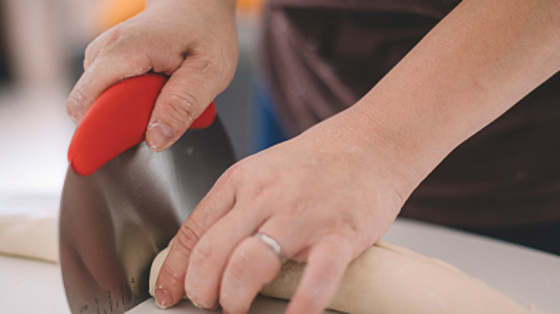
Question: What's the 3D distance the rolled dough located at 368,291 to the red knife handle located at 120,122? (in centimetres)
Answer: 18.0 centimetres

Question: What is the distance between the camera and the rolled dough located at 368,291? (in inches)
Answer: 22.4 inches

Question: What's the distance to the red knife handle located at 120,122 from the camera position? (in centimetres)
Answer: 56.4 centimetres

